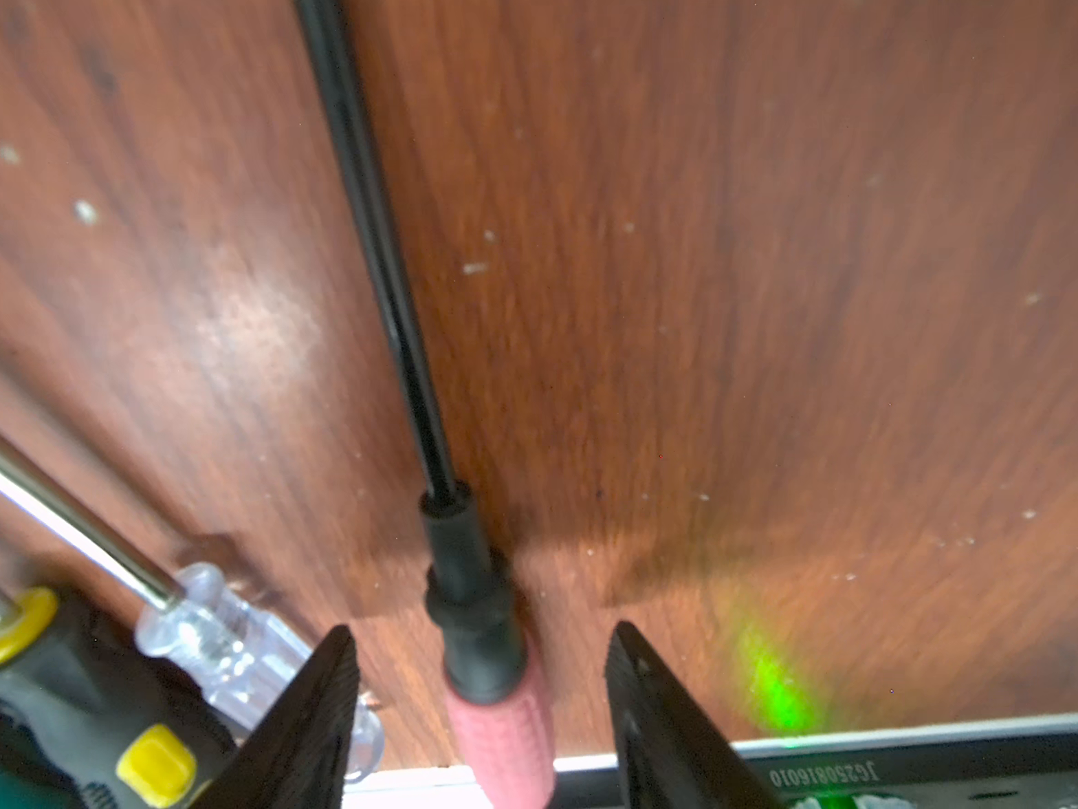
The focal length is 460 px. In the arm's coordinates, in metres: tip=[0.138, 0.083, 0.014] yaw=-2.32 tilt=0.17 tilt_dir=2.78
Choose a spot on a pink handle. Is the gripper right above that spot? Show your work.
Pink handle: at (503, 733)
Spot straight below the gripper: (496, 656)
Gap right in the picture: about 0.001 m
Gap up in the picture: about -0.010 m
Picture right, in the arm's axes = (cos(yaw), sin(yaw)) = (cos(-2.32), sin(-2.32)) = (-0.681, -0.732)
Picture up, in the arm's axes = (-sin(yaw), cos(yaw)) = (0.732, -0.681)
Move = gap right * picture right + gap up * picture up = 0.001 * (-0.681, -0.732) + (-0.010) * (0.732, -0.681) = (-0.008, 0.006) m
Target = tip + move = (0.138, 0.083) + (-0.008, 0.006) = (0.130, 0.089) m
Length of the move = sqrt((-0.008)^2 + 0.006^2) = 0.010 m
Lined up (within 0.02 m)? 0.010 < 0.02, so yes
